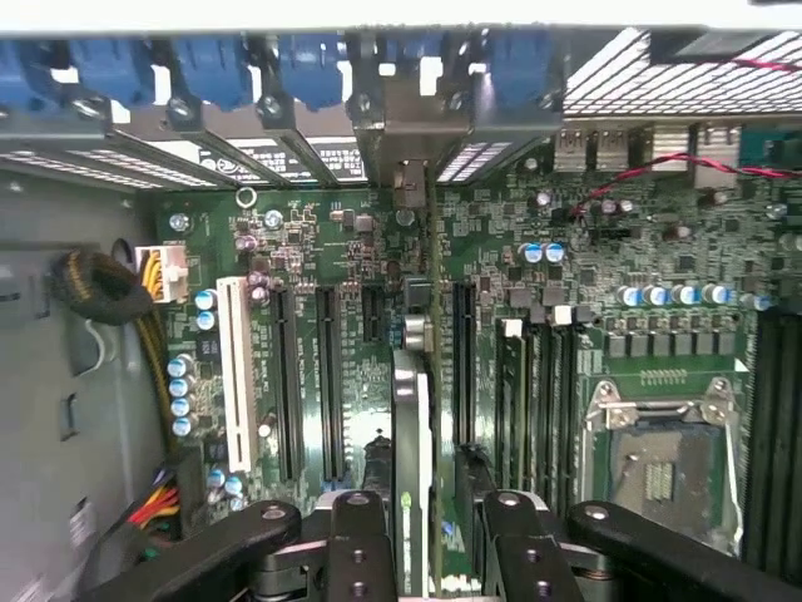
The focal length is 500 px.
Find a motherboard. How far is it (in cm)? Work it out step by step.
Position in the image: (589, 337)
Edge pixels: (173, 404), (753, 355)
Span in the image = √((753 - 173)² + (404 - 355)²) = 582 px
Real span ≈ 27.0 cm
Depth = focal length × real span / span in the image = 500 × 27.0 / 582 = 23.2 cm
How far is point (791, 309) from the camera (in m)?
0.22
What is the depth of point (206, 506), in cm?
22.6
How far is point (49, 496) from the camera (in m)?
0.16
